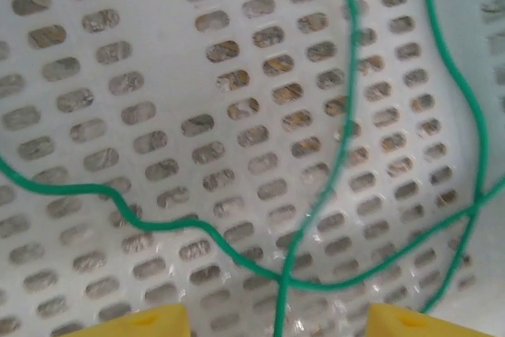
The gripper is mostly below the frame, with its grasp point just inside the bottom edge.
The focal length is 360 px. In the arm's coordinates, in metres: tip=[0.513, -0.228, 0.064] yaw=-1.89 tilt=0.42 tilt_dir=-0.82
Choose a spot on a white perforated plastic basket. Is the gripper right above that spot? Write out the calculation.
White perforated plastic basket: pixel (181, 88)
Spot straight below the gripper: (257, 282)
Offset right in the picture ≈ -0.024 m
Offset up in the picture ≈ 0.065 m
Picture right, in the arm's axes = (cos(yaw), sin(yaw)) = (cos(-1.89), sin(-1.89)) = (-0.314, -0.949)
Picture up, in the arm's axes = (-sin(yaw), cos(yaw)) = (0.949, -0.314)
Move = offset right × picture right + offset up × picture up = -0.024 × (-0.314, -0.949) + 0.065 × (0.949, -0.314) = (0.069, 0.002) m
Target = tip + move = (0.513, -0.228) + (0.069, 0.002) = (0.582, -0.226) m
Length of the move = √(0.069² + 0.002²) = 0.069 m
Lined up (within 0.02 m)? 0.069 ≥ 0.02, so no
